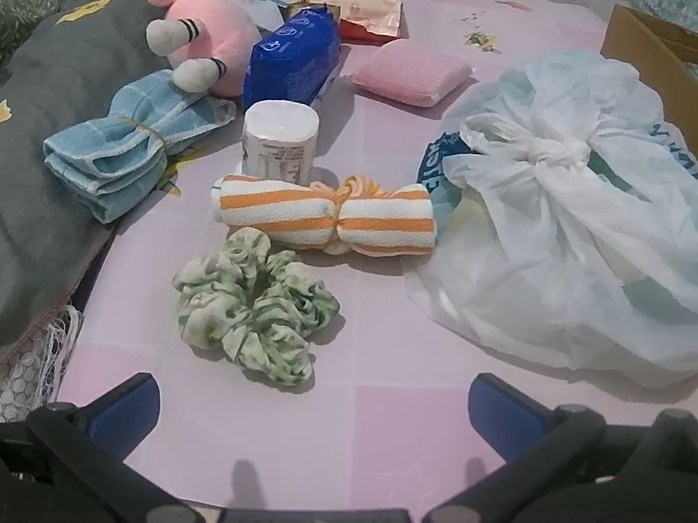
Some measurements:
With the photo rotated by two full turns, is the pink sponge to the left or right of the white tissue roll? Answer in JSON.
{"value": "right"}

If the camera may only move in a straight line, which of the pink sponge or the green scrunchie is the longer trip to bump? Answer in JSON.
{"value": "the pink sponge"}

To correct an aim that landed on the pink plush toy when the pink sponge was the target, which way in the image should it move, right or left? Answer in JSON.
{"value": "right"}

After applying np.flipud to the image, which would appear higher, the blue packet located at (294, 52) or the white tissue roll? Answer in JSON.
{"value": "the white tissue roll"}

Suppose you tipped the photo onto its side so its top edge faced right. Which of the green scrunchie or the blue packet located at (294, 52) would sit nearer the right edge? Answer in JSON.
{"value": "the blue packet"}

In 'the green scrunchie is ___ the camera than the pink sponge', which phrase, closer to or farther from, would make the sentence wrong? Answer in JSON.
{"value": "farther from"}

